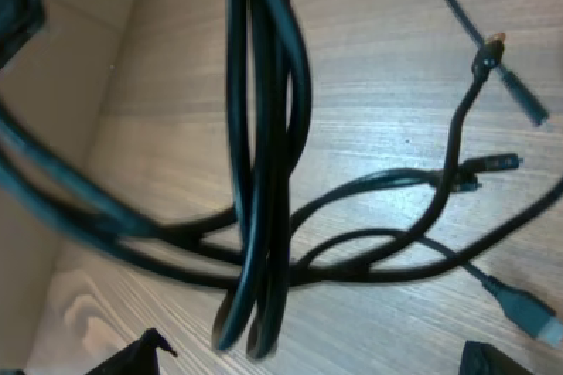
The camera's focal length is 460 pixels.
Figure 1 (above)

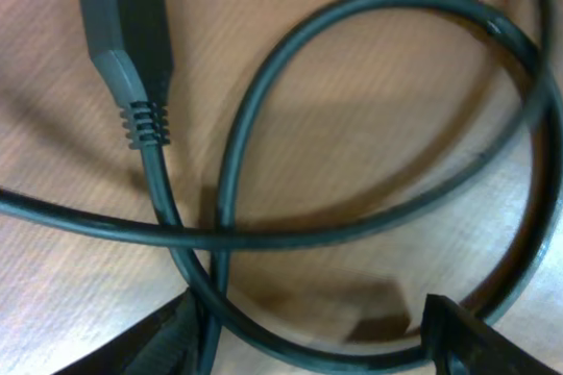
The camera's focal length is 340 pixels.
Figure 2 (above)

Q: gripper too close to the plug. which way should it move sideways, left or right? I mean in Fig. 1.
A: Left
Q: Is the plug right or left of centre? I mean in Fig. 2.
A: Left
